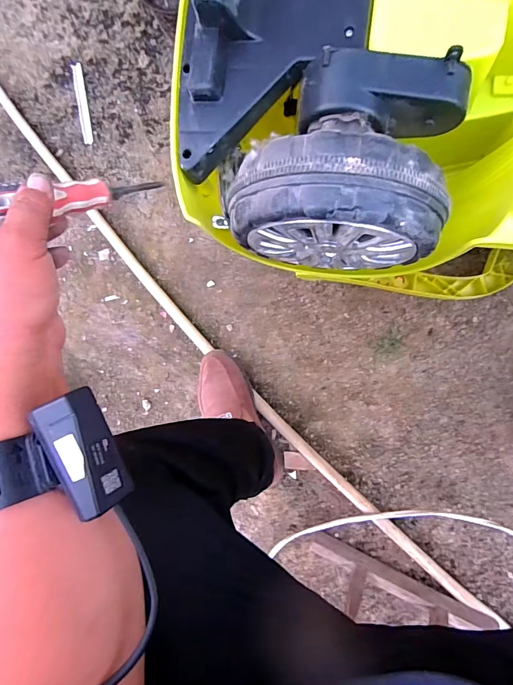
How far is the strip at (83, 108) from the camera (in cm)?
81.8
